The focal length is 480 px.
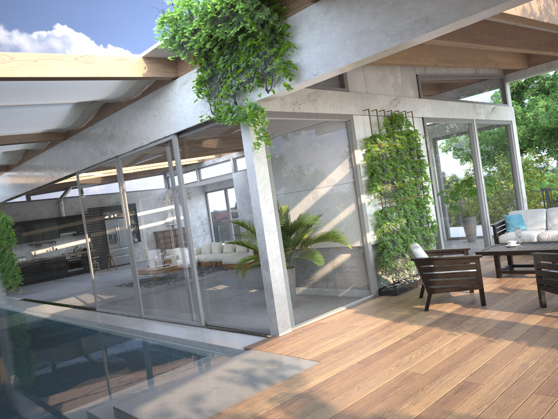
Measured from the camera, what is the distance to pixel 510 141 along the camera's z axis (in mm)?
11017

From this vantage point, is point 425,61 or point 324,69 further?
point 425,61

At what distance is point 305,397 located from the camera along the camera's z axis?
3.75 m

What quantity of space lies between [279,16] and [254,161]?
1598 millimetres

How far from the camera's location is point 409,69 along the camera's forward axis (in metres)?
8.24

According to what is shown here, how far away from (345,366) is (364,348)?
1.55 ft

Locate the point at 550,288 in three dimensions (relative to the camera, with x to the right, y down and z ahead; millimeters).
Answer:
(2825, 825, 5026)

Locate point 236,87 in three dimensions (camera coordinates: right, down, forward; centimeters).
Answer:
(-47, -136, 539)

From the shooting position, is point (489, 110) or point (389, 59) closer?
point (389, 59)

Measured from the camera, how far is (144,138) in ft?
24.1

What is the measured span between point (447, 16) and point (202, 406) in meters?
3.64

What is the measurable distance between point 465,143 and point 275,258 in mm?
5610

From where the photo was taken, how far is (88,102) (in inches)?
316

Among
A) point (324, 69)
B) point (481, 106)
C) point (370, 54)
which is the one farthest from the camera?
point (481, 106)

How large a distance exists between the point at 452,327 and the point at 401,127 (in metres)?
3.63

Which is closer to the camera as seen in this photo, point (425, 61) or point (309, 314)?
point (309, 314)

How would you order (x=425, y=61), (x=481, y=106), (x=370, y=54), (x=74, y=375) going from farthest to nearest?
(x=481, y=106), (x=425, y=61), (x=74, y=375), (x=370, y=54)

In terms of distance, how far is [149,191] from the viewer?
744 centimetres

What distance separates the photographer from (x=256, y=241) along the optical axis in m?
5.87

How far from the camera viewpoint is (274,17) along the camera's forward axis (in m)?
4.73

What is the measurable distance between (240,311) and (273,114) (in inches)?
100

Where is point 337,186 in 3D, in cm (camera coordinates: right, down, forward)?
(80, -32, 667)

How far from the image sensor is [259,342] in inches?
216
